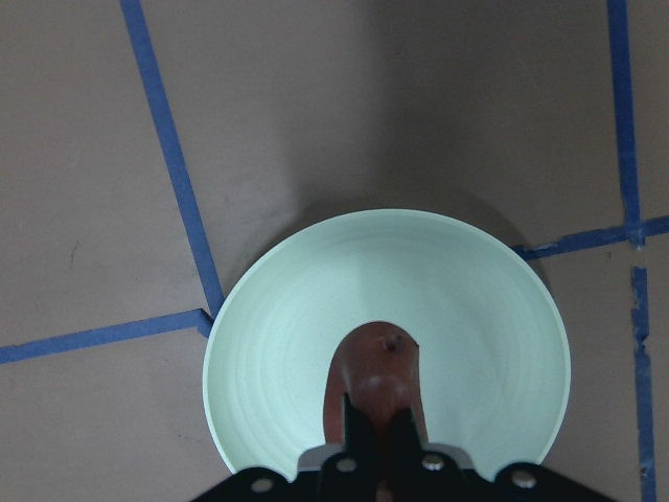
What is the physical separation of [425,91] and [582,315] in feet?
0.524

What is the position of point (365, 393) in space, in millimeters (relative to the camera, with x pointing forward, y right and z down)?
(144, 8, 43)

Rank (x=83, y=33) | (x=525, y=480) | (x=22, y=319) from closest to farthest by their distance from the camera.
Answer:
(x=525, y=480) < (x=83, y=33) < (x=22, y=319)

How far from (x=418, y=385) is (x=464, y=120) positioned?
154mm

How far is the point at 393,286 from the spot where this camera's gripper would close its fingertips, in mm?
121

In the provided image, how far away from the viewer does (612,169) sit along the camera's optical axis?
26.6 centimetres

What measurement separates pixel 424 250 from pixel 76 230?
193 mm

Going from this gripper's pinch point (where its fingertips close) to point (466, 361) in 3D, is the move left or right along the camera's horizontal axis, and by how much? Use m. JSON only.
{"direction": "right", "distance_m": 0.064}

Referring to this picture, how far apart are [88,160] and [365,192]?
0.492 feet

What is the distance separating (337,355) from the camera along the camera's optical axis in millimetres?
172

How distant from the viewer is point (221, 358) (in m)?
0.263

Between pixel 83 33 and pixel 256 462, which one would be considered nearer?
pixel 83 33

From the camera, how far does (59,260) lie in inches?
10.67

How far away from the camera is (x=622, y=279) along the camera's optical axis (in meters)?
0.281

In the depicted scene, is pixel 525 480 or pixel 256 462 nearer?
pixel 525 480

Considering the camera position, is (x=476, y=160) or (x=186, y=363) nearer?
(x=476, y=160)

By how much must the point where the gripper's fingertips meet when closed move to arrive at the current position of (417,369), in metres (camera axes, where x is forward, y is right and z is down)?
(0.006, 0.015, -0.017)

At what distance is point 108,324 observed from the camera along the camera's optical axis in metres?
0.280

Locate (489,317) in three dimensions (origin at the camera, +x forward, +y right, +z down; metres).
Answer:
(0.277, 0.086, 0.039)

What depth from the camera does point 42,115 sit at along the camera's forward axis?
25.3 cm

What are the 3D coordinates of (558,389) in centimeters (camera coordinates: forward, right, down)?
(26.8, 12.2, 7.7)

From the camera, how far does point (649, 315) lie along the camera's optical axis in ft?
0.940

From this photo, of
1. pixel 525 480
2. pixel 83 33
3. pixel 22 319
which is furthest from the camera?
pixel 22 319

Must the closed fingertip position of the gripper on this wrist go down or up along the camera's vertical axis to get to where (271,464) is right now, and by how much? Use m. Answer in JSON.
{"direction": "down", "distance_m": 0.069}

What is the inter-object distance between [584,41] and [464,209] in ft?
0.346

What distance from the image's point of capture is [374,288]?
0.899 feet

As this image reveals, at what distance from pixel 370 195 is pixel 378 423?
5.96 inches
